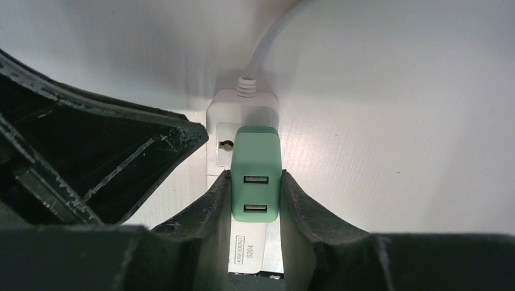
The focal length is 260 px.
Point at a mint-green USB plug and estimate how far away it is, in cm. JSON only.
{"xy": [256, 166], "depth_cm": 12.8}
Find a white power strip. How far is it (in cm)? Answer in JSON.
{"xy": [235, 111], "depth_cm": 16.8}
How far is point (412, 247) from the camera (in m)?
0.033
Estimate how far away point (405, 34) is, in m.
0.175
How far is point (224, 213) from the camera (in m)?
0.089
